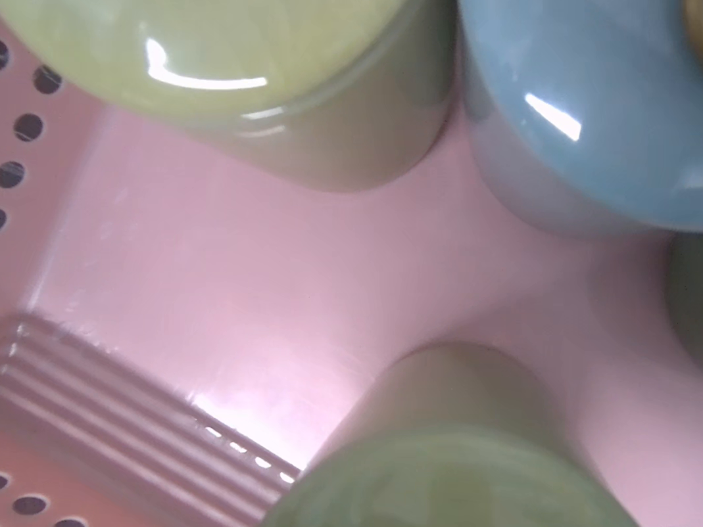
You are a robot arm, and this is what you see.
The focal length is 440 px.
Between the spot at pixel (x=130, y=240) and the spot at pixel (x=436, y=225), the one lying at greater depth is the spot at pixel (x=130, y=240).
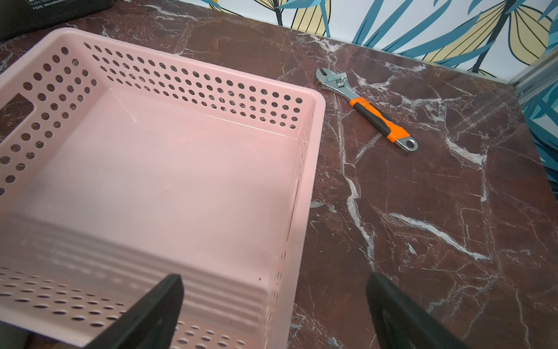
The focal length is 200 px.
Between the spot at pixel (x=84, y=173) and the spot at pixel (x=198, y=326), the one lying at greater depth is the spot at pixel (x=84, y=173).
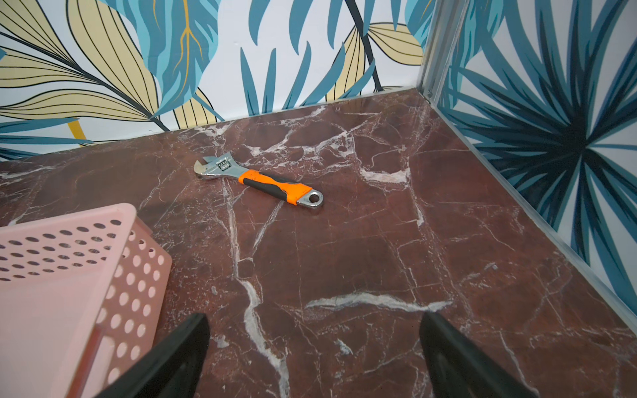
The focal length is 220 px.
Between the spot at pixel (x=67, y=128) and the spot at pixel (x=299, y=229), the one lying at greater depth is the spot at pixel (x=67, y=128).
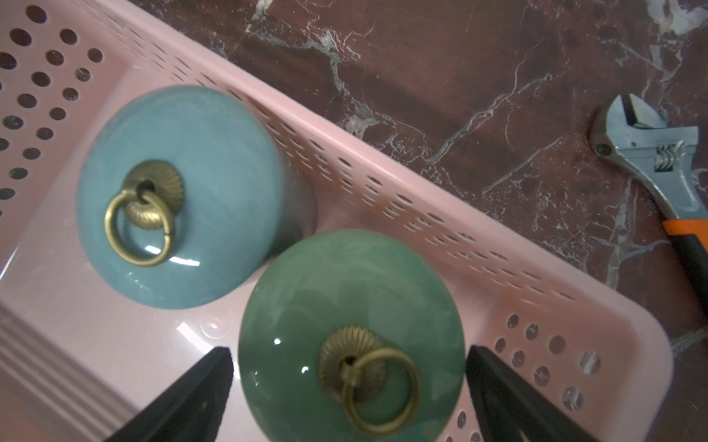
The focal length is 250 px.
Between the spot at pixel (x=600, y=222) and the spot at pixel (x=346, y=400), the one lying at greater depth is the spot at pixel (x=600, y=222).
